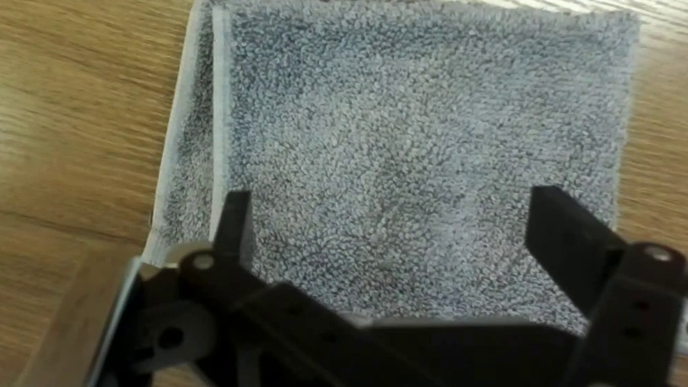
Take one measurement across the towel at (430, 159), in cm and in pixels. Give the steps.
Actual size ≈ 17.8 cm
Endpoints: (213, 146), (617, 172)
Size in the image = √((617 - 213)² + (172 - 146)²) = 405 px
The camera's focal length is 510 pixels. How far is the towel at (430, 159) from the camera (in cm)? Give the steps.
Depth = focal length × actual size / size in the image = 510 × 17.8 / 405 = 22.4 cm
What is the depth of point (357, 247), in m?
0.229
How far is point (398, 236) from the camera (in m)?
0.228
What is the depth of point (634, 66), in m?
0.221
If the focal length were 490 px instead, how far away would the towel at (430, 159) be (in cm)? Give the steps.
Depth = focal length × actual size / size in the image = 490 × 17.8 / 405 = 21.5 cm
